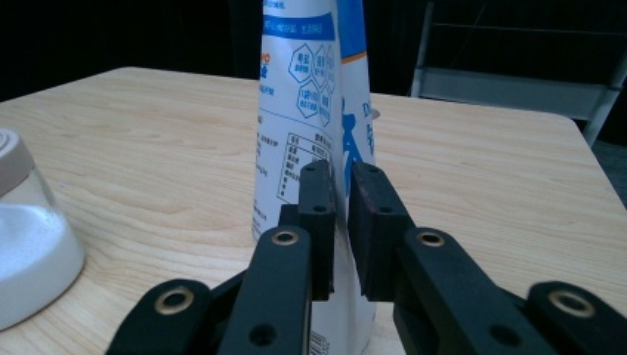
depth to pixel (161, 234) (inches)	10
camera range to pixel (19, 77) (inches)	42
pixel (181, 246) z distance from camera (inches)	9
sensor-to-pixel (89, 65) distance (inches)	48
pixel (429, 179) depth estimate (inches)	11
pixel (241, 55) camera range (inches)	57
